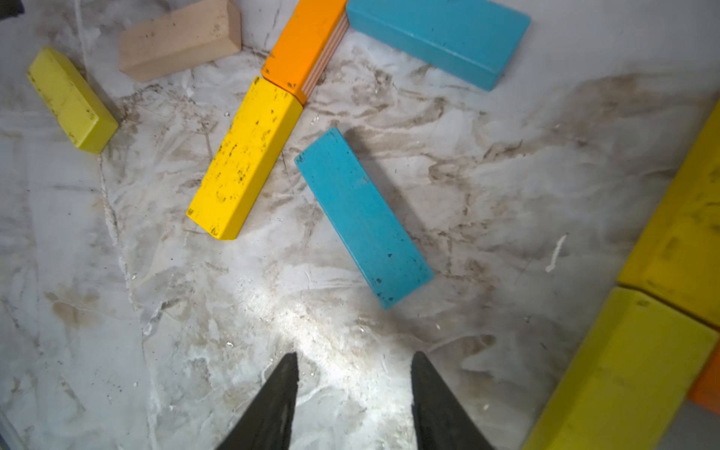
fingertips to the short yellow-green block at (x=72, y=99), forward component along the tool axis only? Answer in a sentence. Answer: Ignoring sideways offset, the short yellow-green block at (x=72, y=99) is ahead of the fingertips along the approach axis by 14.1 cm.
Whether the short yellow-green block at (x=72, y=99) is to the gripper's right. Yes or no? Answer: No
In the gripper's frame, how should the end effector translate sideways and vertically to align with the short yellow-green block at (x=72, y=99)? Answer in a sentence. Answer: Move the gripper 21.1 cm to the left and 8.1 cm up.
